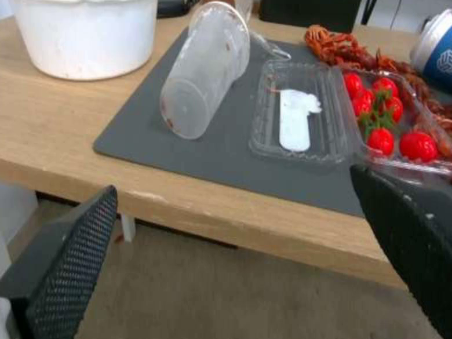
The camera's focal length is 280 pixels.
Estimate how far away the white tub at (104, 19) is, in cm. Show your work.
True size ~ 18.1 cm
Edges: (16, 19), (155, 19)
Size in the image = 155 - 16 = 139 px
Depth = focal length * true size / size in the image = 280 * 18.1 / 139 = 36.5 cm
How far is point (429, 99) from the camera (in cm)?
37.8
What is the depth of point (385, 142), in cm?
29.6
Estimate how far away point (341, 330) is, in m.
1.012
